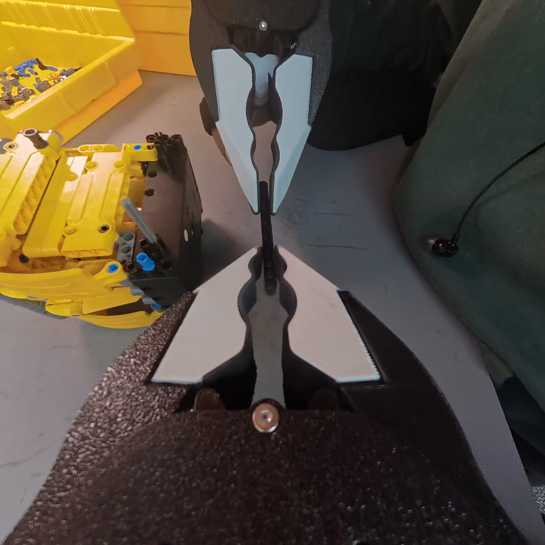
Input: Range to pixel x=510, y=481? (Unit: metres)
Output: 0.124
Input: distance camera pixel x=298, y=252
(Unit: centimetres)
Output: 20.1
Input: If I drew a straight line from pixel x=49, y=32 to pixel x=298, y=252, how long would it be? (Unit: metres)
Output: 0.527
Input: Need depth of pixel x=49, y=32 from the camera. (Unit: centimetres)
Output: 35.0
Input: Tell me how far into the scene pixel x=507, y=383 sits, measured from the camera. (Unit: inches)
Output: 5.6
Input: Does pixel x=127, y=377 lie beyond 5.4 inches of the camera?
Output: no
